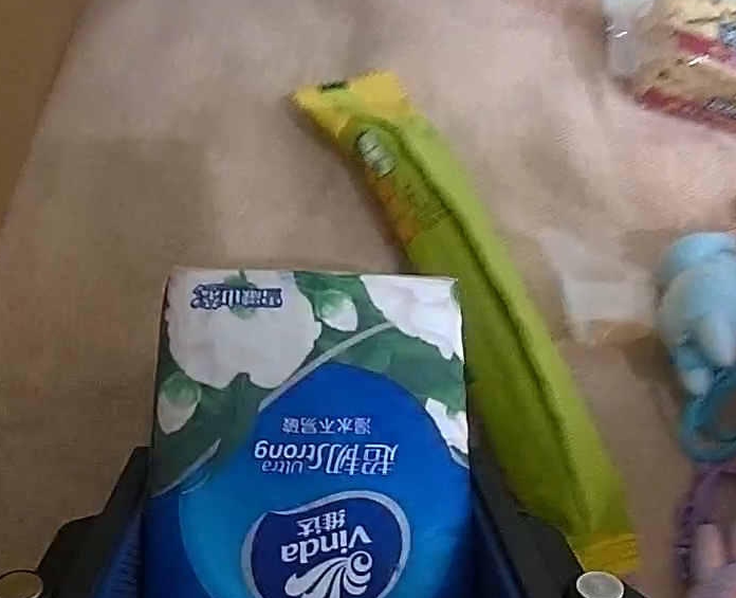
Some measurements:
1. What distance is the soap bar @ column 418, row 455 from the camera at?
The camera can't see the soap bar from here.
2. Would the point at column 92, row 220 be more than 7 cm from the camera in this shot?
Yes.
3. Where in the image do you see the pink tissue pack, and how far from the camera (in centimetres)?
I don't see any pink tissue pack in this image.
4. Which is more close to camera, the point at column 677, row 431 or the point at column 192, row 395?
Looks like the point at column 192, row 395.
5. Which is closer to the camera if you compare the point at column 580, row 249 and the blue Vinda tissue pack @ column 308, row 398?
The blue Vinda tissue pack @ column 308, row 398 is the nearer one.
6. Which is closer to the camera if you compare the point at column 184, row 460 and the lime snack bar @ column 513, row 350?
Closer: the point at column 184, row 460
